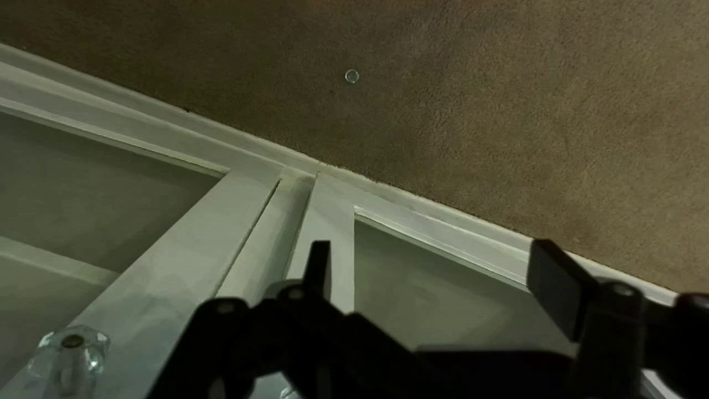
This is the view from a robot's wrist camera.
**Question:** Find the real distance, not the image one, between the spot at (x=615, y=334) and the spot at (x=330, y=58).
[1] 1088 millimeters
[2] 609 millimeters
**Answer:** [2]

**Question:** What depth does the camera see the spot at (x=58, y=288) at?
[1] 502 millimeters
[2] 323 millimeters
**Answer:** [2]

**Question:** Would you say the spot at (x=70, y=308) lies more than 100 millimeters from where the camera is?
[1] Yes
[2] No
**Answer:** [1]

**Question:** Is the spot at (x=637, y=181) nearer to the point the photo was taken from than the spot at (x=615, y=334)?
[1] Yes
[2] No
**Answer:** [2]

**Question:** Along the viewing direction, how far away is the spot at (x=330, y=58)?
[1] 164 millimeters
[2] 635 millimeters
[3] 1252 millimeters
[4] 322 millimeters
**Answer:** [2]

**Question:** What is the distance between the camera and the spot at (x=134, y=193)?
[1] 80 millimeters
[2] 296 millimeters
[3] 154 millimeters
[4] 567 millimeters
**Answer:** [4]

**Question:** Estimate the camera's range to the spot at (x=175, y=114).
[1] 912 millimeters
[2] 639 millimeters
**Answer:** [2]

